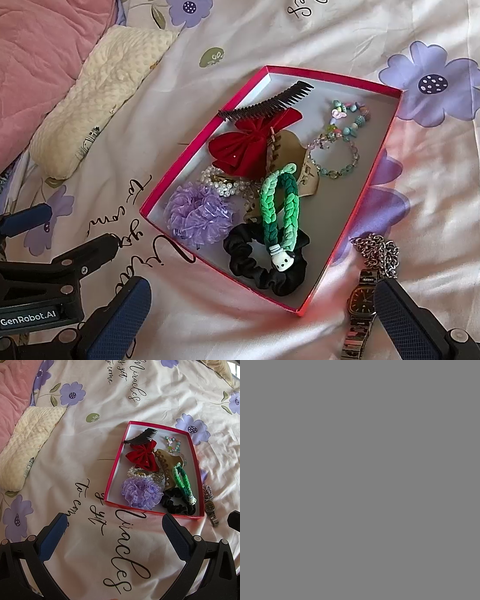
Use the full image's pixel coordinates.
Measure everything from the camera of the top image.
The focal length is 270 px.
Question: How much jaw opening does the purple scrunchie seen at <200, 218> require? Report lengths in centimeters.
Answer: That'd be about 6.3 cm.

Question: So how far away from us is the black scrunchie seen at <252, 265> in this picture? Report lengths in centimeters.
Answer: I'd estimate 22.4 cm.

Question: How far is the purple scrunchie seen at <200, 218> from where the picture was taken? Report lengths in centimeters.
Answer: Roughly 25.7 cm.

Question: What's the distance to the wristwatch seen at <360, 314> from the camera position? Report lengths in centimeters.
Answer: About 19.7 cm from the camera.

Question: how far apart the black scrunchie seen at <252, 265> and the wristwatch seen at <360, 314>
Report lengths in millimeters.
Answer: That's roughly 100 mm.

